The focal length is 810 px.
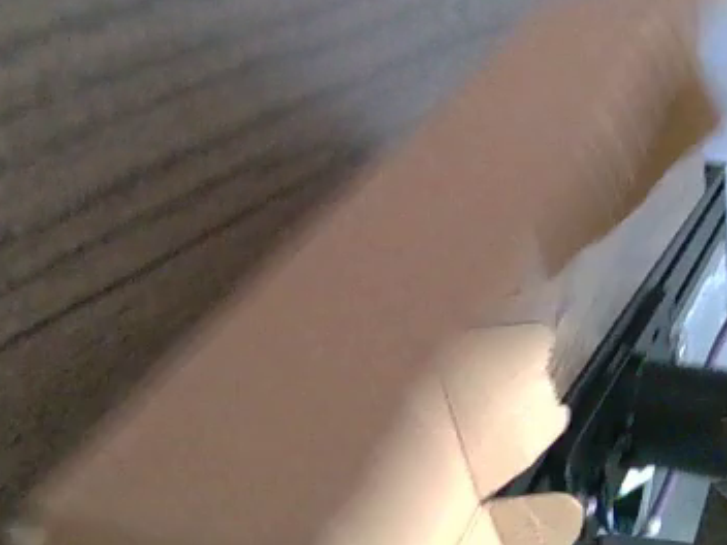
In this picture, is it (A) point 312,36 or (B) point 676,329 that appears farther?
(B) point 676,329

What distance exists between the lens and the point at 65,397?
0.18m

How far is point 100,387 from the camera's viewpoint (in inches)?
7.29

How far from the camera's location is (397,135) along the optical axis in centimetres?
28.3

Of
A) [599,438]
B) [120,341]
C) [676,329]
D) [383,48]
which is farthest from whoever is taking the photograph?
[676,329]

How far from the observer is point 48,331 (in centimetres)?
17.3

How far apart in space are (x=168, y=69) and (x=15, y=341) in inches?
2.95

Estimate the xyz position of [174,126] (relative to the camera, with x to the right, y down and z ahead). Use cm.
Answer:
(-4.7, -3.6, 19.8)

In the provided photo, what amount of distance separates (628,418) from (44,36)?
1.295 feet

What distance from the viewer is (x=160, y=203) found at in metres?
0.20

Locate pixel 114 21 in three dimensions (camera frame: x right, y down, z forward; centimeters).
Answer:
(-5.7, -5.8, 18.1)

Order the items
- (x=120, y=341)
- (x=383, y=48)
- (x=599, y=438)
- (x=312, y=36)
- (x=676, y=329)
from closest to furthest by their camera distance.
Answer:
(x=120, y=341), (x=312, y=36), (x=383, y=48), (x=599, y=438), (x=676, y=329)

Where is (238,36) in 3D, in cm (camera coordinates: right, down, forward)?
(-3.4, -6.4, 21.4)

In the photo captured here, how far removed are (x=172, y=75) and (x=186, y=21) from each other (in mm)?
15

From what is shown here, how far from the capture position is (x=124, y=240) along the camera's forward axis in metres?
0.19

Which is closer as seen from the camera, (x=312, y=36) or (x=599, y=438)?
(x=312, y=36)

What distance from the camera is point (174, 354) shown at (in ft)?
0.67

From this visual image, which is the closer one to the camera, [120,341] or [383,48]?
[120,341]

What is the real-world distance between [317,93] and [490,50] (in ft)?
0.40

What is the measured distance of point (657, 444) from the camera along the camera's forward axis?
461mm

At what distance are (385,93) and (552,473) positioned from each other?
0.23 meters

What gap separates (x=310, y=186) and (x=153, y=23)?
2.86 inches

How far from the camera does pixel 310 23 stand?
0.785 ft
